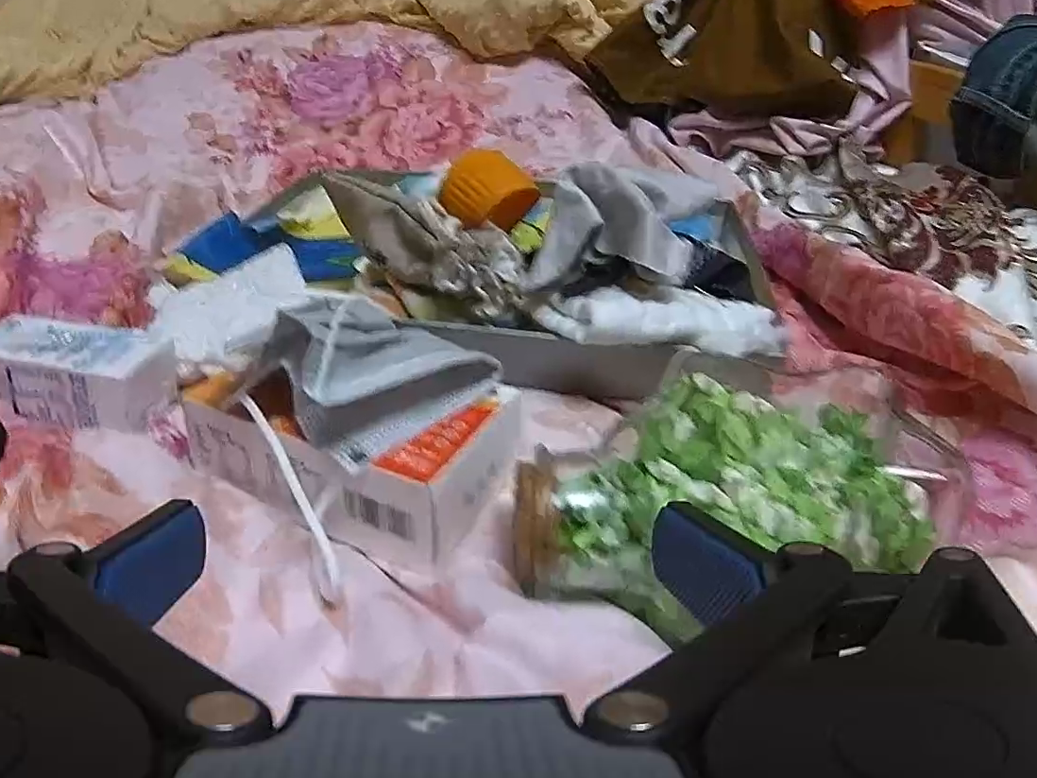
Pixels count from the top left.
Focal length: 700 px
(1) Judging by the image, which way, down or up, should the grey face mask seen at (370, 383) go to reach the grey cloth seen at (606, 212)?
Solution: up
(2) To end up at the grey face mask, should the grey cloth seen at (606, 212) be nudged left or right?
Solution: left
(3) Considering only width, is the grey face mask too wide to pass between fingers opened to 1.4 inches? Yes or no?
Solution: Yes.
